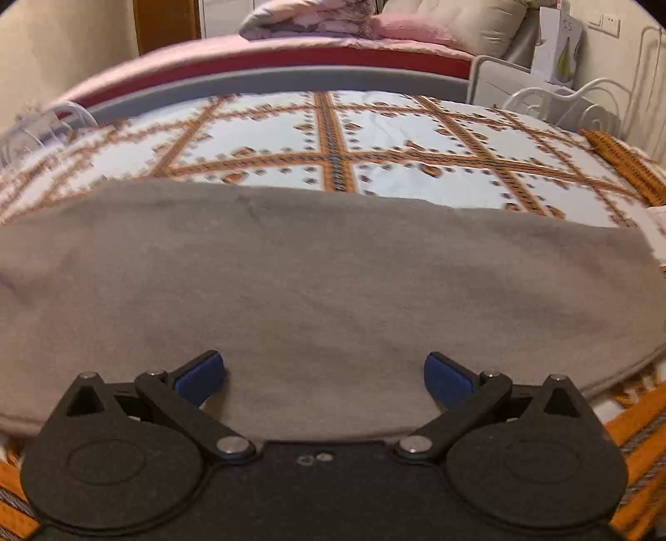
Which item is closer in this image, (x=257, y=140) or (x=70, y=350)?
(x=70, y=350)

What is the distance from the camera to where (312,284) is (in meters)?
0.183

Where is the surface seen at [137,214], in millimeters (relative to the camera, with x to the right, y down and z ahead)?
(-153, -56, 215)

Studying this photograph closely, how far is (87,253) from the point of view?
0.188m

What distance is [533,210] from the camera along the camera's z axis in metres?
0.254

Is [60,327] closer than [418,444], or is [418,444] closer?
[418,444]

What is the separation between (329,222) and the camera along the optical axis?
21.5 cm

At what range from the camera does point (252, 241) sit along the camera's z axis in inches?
7.97

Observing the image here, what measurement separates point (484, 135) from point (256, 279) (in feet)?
1.357

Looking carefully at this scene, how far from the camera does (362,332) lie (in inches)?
6.42

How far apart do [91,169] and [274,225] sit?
0.346 meters

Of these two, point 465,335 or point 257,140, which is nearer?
point 465,335

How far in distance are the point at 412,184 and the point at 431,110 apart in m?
0.299

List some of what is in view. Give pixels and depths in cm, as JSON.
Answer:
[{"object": "patterned bedspread", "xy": [374, 137], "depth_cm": 34.5}]

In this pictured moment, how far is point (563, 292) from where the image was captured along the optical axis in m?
0.182

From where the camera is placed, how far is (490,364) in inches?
5.81

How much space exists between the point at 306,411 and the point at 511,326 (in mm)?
130

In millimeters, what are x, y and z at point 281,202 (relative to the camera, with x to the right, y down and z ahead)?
(-32, -61, 225)
